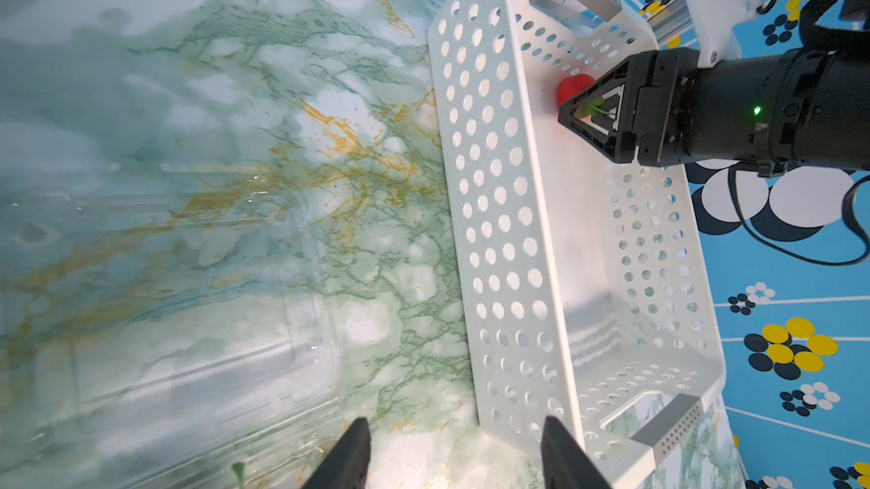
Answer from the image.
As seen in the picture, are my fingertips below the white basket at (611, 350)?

Yes.

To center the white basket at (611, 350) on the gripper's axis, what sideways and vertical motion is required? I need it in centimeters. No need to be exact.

Move the gripper 16 centimeters to the right and 13 centimeters down.

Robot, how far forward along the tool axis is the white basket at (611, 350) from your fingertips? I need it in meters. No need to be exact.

0.17 meters in the pointing direction.

